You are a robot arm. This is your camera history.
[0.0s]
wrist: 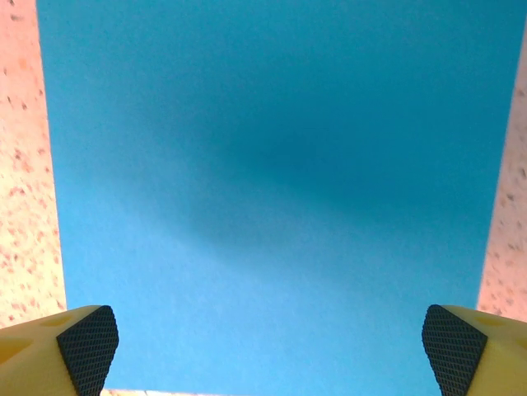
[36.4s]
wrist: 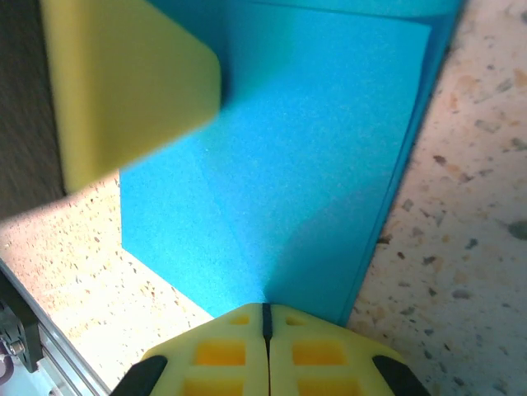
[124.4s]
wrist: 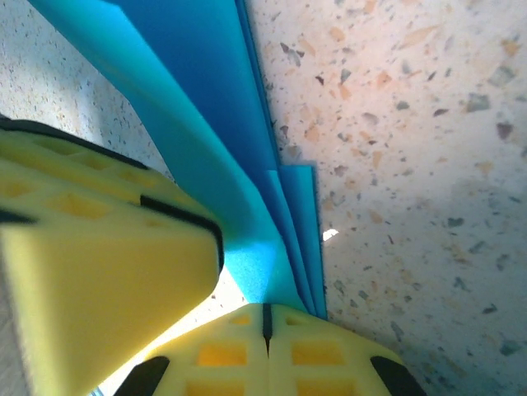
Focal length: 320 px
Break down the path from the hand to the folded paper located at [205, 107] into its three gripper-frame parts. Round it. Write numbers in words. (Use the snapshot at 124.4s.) Two centimetres to the left / six centimetres up / one centimetre forward.
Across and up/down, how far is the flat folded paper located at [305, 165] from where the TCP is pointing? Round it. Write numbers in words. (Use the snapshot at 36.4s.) One centimetre to the right / five centimetres up.
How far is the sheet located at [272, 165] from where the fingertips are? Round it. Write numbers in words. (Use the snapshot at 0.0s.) Seven centimetres.
